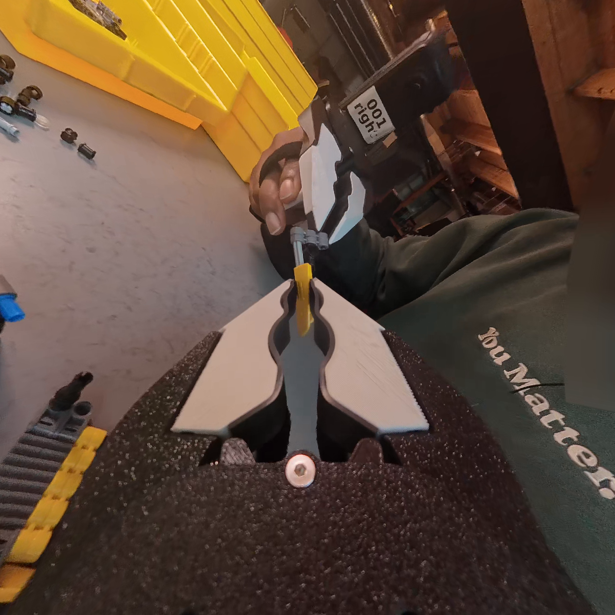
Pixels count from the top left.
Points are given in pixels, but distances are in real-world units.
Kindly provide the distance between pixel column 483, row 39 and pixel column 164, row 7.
About 430.5 cm apart.
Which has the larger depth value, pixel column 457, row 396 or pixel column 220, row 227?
The more distant is pixel column 220, row 227.
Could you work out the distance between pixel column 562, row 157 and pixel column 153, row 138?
It comes to 479.7 cm.
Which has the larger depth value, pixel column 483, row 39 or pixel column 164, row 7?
Looks like pixel column 483, row 39.
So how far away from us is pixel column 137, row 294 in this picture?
The depth is 15.9 cm.
